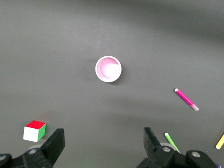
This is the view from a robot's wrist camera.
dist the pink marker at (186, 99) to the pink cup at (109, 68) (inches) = 13.7
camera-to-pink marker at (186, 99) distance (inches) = 22.0
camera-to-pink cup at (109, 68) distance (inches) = 21.7
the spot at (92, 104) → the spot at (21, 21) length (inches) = 17.6
